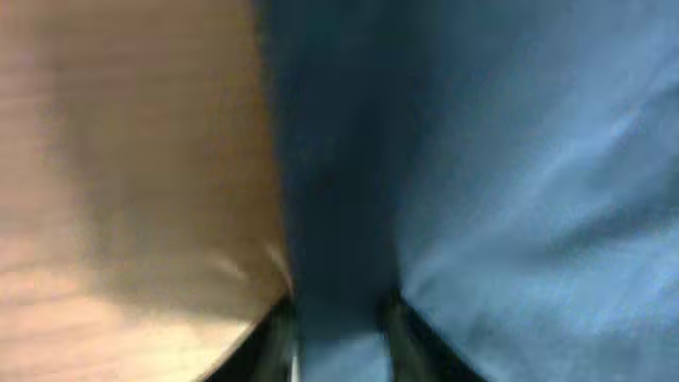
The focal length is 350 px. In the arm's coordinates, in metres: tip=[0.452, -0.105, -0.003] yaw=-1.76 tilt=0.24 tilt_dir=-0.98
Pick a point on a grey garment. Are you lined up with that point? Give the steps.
Grey garment: pixel (477, 115)
Where the gripper would land: (339, 313)
Error right in the picture ≈ 0.032 m
Error up in the picture ≈ 0.054 m
Picture right, in the arm's axes = (cos(yaw), sin(yaw)) = (cos(-1.76), sin(-1.76)) = (-0.188, -0.982)
Picture up, in the arm's axes = (-sin(yaw), cos(yaw)) = (0.982, -0.188)
Move = error right × picture right + error up × picture up = 0.032 × (-0.188, -0.982) + 0.054 × (0.982, -0.188) = (0.047, -0.042) m
Target = tip + move = (0.452, -0.105) + (0.047, -0.042) = (0.499, -0.147) m
Length of the move = √(0.047² + (-0.042)²) = 0.063 m
Lined up (within 0.02 m)? 0.063 ≥ 0.02, so no
